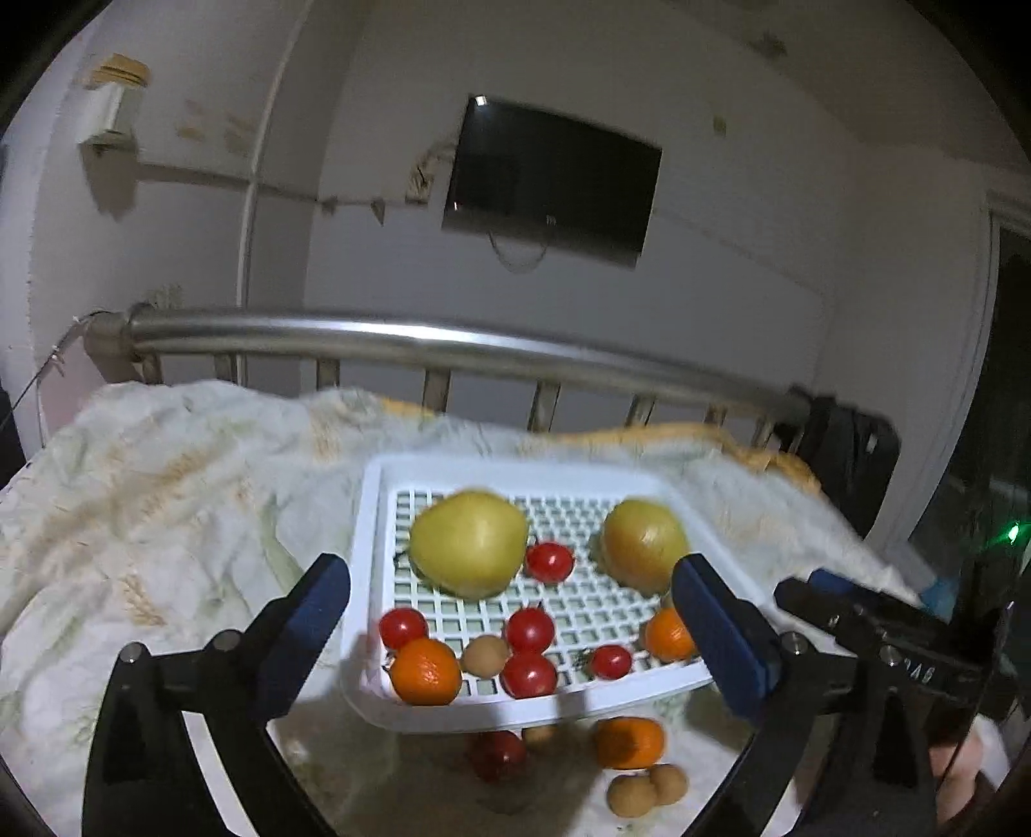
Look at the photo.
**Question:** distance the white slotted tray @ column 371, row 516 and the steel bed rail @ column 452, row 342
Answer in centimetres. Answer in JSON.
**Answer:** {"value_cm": 23.3}

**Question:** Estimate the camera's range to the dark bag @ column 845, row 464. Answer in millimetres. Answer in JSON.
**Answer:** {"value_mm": 596}

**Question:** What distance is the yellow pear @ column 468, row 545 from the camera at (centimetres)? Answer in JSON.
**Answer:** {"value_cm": 23.2}

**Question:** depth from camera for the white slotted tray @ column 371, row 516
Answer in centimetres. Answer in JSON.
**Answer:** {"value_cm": 27.7}

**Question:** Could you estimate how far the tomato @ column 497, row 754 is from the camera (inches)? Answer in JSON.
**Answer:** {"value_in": 6.0}

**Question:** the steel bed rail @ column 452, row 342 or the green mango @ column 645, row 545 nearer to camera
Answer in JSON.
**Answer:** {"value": "green mango"}

